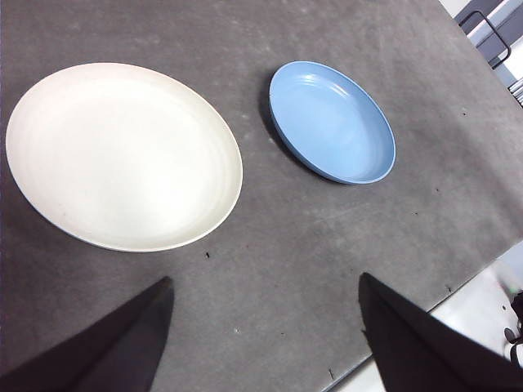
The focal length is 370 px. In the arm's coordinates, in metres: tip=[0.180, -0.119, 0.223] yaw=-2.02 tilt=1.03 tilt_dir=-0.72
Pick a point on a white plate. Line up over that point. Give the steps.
White plate: at (123, 156)
Going straight down, the gripper lands at: (156, 383)
Offset right in the image ≈ -0.065 m
Offset up in the image ≈ 0.187 m
Image right, in the arm's axes = (cos(yaw), sin(yaw)) = (cos(-2.02), sin(-2.02)) = (-0.434, -0.901)
Image up, in the arm's axes = (-sin(yaw), cos(yaw)) = (0.901, -0.434)
Move = offset right × image right + offset up × image up = -0.065 × (-0.434, -0.901) + 0.187 × (0.901, -0.434) = (0.197, -0.023) m
Target = tip + move = (0.180, -0.119) + (0.197, -0.023) = (0.377, -0.142) m
Distance to move = √(0.197² + (-0.023)²) = 0.198 m
Lined up before moving (within 0.02 m)? 0.198 ≥ 0.02, so no
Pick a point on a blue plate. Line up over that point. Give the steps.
Blue plate: at (333, 122)
Going straight down, the gripper lands at: (156, 383)
Offset right in the image ≈ 0.188 m
Offset up in the image ≈ 0.345 m
Image right, in the arm's axes = (cos(yaw), sin(yaw)) = (cos(-2.02), sin(-2.02)) = (-0.434, -0.901)
Image up, in the arm's axes = (-sin(yaw), cos(yaw)) = (0.901, -0.434)
Move = offset right × image right + offset up × image up = 0.188 × (-0.434, -0.901) + 0.345 × (0.901, -0.434) = (0.229, -0.319) m
Target = tip + move = (0.180, -0.119) + (0.229, -0.319) = (0.409, -0.438) m
Distance to move = √(0.229² + (-0.319)²) = 0.393 m
Lined up before moving (within 0.02 m)? 0.393 ≥ 0.02, so no
